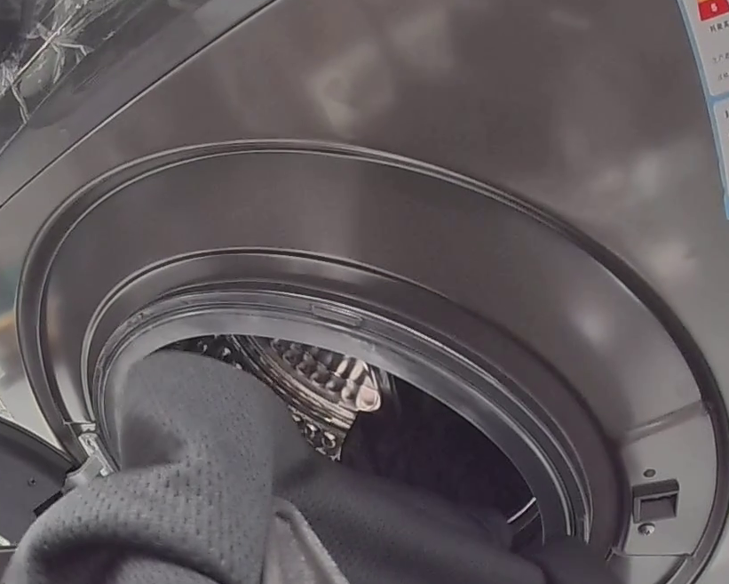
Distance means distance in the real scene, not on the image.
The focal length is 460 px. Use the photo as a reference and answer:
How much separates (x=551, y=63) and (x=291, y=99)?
8.1 centimetres

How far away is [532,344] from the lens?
0.598 ft

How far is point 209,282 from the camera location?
0.679ft

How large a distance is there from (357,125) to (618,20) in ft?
0.276

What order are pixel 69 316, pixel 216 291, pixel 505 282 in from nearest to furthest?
pixel 505 282 < pixel 216 291 < pixel 69 316

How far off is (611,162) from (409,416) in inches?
18.30

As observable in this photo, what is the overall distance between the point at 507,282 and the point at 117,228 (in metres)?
0.173

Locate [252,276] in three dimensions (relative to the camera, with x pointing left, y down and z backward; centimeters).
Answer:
(4.8, -0.6, -19.8)

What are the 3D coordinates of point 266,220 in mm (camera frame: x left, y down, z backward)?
(38, -28, -178)

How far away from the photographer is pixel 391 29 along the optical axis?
127 mm

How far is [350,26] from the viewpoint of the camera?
0.128 meters

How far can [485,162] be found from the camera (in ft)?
0.471

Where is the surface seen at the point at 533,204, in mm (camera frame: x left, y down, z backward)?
(-54, -27, -148)

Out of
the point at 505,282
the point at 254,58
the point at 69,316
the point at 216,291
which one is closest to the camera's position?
the point at 254,58

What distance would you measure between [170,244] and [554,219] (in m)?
0.158

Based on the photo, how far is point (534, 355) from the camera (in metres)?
0.185

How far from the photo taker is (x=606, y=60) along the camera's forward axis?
4.71 inches

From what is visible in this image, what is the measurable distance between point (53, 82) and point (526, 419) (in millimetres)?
248

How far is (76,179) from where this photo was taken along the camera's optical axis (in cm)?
18.3

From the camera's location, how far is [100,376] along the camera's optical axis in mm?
263

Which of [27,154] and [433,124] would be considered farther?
[27,154]

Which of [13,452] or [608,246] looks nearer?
[608,246]

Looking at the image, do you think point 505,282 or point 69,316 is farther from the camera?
point 69,316
